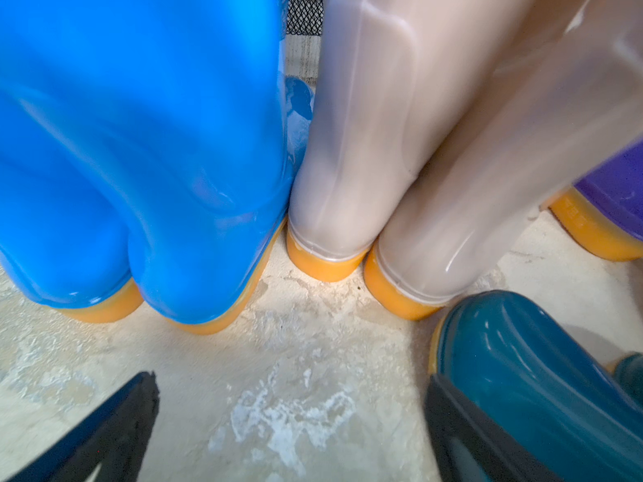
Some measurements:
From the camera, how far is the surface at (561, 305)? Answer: 22.5 cm
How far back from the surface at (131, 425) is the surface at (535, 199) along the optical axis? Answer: 3.8 cm
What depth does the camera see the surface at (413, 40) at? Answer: 7.9 cm
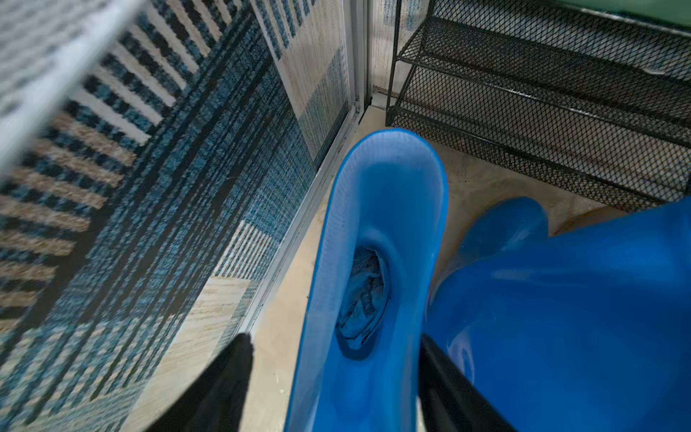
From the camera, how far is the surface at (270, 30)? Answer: 22.1 cm
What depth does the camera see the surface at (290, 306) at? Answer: 35.6 cm
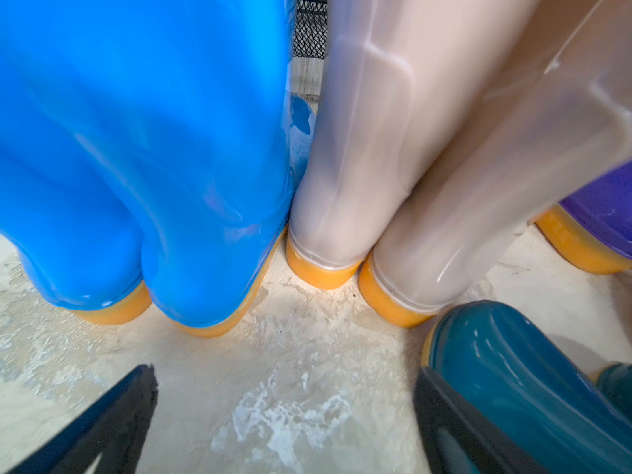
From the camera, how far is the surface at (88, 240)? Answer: 10.6 cm
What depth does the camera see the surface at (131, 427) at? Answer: 7.8 cm
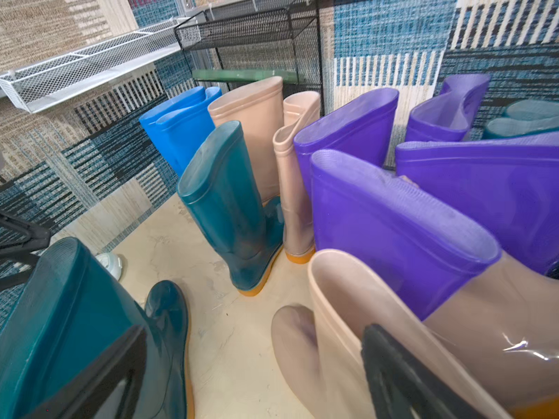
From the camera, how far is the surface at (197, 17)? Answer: 61.5 cm
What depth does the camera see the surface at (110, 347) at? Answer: 7.4 cm
